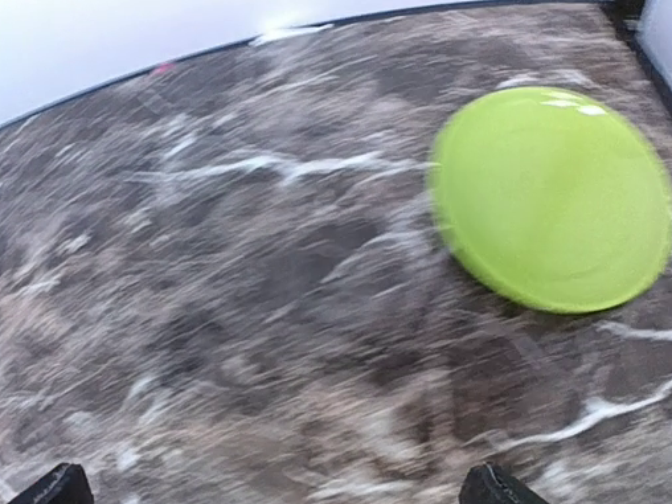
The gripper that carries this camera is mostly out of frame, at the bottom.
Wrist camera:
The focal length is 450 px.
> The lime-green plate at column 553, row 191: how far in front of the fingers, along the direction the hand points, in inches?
Around 6.5 in to go.
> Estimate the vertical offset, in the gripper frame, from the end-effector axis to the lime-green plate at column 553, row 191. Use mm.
Move the gripper 28 mm up.
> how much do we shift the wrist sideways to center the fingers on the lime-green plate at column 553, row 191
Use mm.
About 163 mm right.
